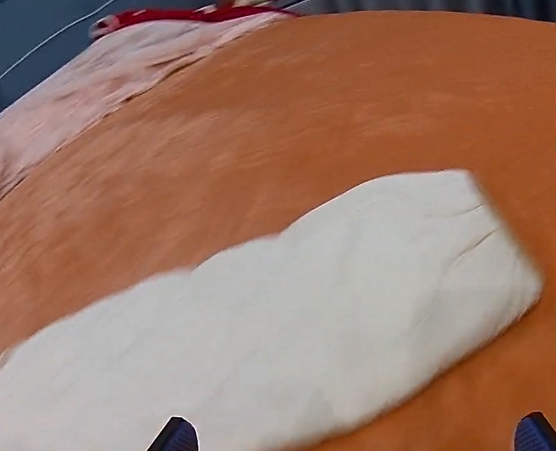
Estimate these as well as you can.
### Could you estimate how far point (289, 322) is from the camera? I need it in cm. Answer in a sentence.
Point (289, 322) sits 24.4 cm from the camera.

### Give me the range from the camera to point (284, 116). I need it in cm. Answer in a sentence.
Relative to the camera, point (284, 116) sits at a depth of 53.8 cm.

### What's the camera's distance to point (56, 441)? I need it in cm. Answer in a sentence.
The distance between the lens and point (56, 441) is 24.1 cm.

### I need the actual distance from point (284, 116) to point (277, 194), not the on-screen one. I need it in cm. Answer in a sentence.
From point (284, 116) to point (277, 194) it is 18.6 cm.

### What distance separates point (96, 363) from point (515, 61)? I need it in cm. Answer in a sentence.
The vector from point (96, 363) to point (515, 61) has a length of 54.6 cm.

### Given 54 cm, is point (96, 363) nearer the camera than that?
yes

